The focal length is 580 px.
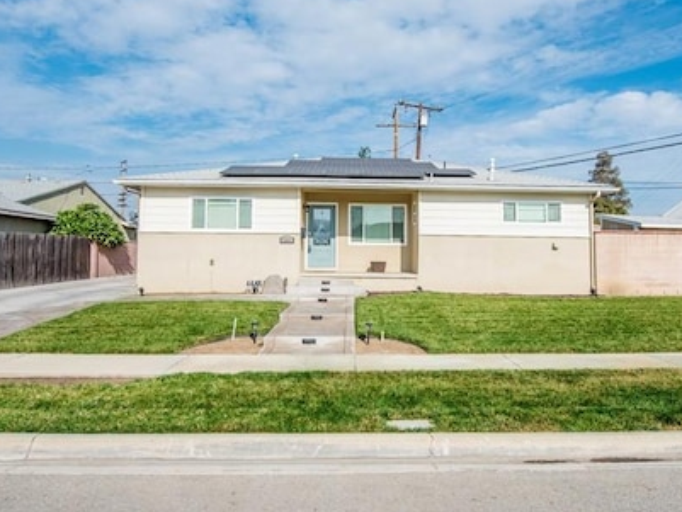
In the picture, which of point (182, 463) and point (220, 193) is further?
point (220, 193)

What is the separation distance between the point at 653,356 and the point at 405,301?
628cm

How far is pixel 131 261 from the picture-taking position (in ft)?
105

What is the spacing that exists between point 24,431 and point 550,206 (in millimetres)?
15440

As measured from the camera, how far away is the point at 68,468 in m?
5.08

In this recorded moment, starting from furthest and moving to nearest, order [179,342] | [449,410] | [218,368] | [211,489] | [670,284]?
[670,284]
[179,342]
[218,368]
[449,410]
[211,489]

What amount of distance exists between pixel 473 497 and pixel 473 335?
6.20 metres

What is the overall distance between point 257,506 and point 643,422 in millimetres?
3883

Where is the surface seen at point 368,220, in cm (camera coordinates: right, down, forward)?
(92, -119, 1895)

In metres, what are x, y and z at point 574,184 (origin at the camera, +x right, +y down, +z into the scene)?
(7.12, -2.18, 17.12)

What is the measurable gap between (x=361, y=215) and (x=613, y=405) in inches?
522

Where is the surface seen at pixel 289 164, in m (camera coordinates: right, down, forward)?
(-1.76, -3.24, 20.23)

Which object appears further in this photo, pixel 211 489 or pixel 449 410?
pixel 449 410

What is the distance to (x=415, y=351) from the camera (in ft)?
31.0

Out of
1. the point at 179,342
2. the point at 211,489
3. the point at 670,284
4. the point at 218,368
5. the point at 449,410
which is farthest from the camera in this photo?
the point at 670,284

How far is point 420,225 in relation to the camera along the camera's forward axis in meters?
17.4

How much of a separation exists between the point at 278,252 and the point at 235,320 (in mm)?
6287

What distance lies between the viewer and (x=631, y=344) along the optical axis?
979cm

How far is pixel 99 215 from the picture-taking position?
28149mm

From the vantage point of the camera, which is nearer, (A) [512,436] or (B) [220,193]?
(A) [512,436]

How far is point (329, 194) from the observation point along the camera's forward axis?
61.3ft

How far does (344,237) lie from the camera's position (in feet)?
61.9

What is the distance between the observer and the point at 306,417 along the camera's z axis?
19.3 ft
